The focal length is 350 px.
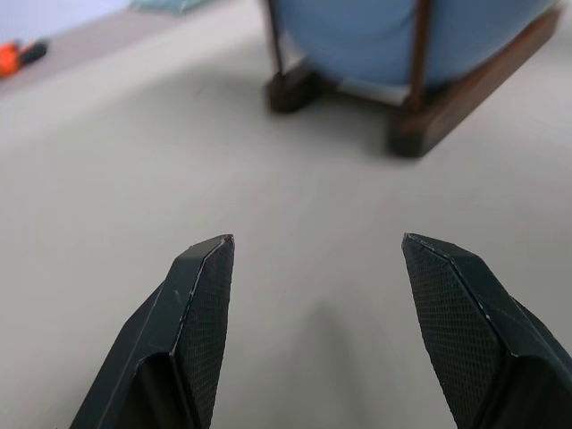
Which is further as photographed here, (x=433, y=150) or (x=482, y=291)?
(x=433, y=150)

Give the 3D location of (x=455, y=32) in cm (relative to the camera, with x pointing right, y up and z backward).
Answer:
(7.3, 7.9, -15.1)

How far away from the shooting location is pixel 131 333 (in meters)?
0.063

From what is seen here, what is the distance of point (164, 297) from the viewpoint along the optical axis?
0.224ft

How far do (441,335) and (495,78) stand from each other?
0.198 m

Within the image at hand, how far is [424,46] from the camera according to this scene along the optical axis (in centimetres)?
15.2

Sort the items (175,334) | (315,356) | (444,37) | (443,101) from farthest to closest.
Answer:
(443,101) > (444,37) > (315,356) > (175,334)

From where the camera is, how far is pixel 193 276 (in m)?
0.072

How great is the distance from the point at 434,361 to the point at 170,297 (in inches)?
2.45

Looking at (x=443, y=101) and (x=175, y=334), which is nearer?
(x=175, y=334)

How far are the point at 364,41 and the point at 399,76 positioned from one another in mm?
25

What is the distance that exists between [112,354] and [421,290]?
0.237ft

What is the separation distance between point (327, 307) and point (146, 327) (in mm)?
73

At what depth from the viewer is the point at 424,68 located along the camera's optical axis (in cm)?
16.2

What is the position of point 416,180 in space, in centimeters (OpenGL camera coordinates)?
(6.3, 1.7, -17.1)

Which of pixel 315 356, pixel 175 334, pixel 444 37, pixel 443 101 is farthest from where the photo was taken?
pixel 443 101

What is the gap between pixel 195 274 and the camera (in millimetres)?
73

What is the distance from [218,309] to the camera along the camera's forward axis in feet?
0.274

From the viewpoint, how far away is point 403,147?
0.178 m

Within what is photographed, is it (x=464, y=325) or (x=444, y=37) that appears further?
(x=444, y=37)

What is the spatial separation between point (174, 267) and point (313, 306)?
63mm

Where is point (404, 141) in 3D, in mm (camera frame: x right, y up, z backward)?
(59, 37, -175)

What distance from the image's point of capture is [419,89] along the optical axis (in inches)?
6.57
